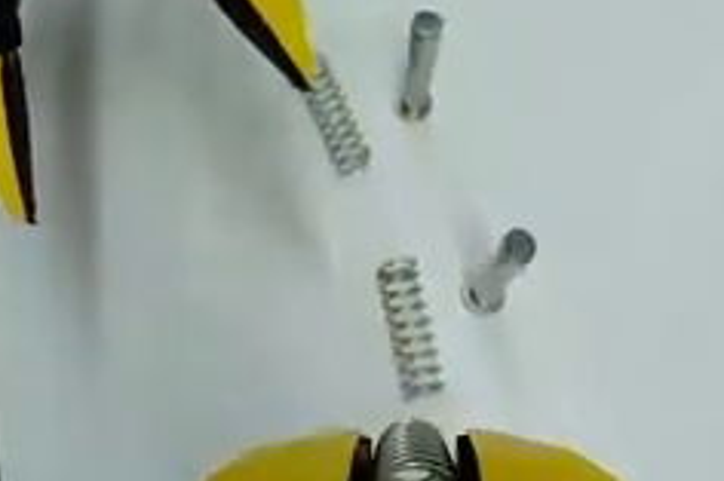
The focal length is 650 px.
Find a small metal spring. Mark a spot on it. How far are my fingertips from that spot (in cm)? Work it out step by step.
Where the fingertips would meet: pixel (408, 455), depth ~ 12.5 cm
Small metal spring: pixel (403, 289), depth ~ 24.4 cm
Forward = object depth - fingertip depth = 24.4 - 12.5 = 11.9 cm
Right of the fingertips ~ 0.1 cm
Down from the fingertips ~ -1.2 cm
Straight-line distance = sqrt(forward**2 + right**2 + down**2) = sqrt(11.9**2 + 0.1**2 + (-1.2)**2) = 12.0 cm
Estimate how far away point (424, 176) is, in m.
0.268
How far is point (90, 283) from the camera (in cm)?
23.8
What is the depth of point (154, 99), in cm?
27.9
